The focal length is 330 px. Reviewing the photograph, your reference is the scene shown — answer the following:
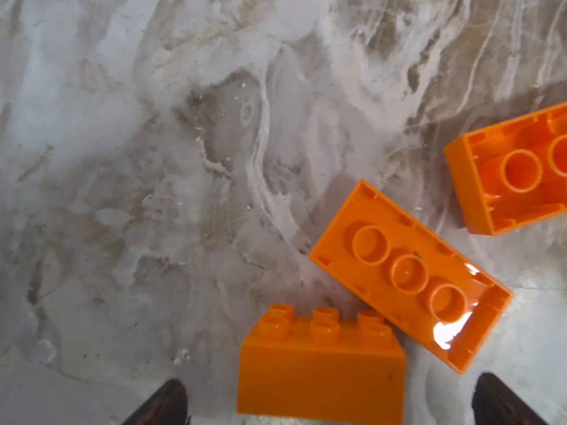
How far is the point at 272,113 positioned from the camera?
131 millimetres

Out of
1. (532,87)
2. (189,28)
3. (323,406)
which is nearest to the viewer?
(323,406)

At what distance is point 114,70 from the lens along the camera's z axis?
14.2 cm

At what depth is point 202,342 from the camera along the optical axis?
13.3 centimetres

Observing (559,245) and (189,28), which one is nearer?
(559,245)

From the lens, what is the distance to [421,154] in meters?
0.122

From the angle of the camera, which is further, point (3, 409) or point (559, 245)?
point (3, 409)

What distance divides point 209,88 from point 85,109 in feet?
0.164

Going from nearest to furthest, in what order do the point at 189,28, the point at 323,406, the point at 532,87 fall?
the point at 323,406 < the point at 532,87 < the point at 189,28

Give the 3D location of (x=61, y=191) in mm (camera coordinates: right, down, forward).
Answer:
(-85, -8, 144)

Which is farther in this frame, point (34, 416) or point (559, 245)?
point (34, 416)

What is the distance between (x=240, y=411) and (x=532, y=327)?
0.354 ft

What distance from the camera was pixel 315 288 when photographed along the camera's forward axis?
127 mm

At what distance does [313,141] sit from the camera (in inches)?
5.05

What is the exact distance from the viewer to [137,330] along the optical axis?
0.451ft

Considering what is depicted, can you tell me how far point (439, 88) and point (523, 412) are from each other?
0.102 m

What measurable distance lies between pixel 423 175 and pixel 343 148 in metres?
0.032

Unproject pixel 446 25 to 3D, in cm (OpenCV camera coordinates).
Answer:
(6.4, -6.8, 12.1)

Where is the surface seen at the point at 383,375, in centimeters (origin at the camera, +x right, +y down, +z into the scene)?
(2.9, 4.4, 9.2)

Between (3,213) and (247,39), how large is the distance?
0.376 ft

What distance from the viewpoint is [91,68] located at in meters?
0.143

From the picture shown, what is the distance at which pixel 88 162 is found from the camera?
142 mm

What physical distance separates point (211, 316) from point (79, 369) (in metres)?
0.055
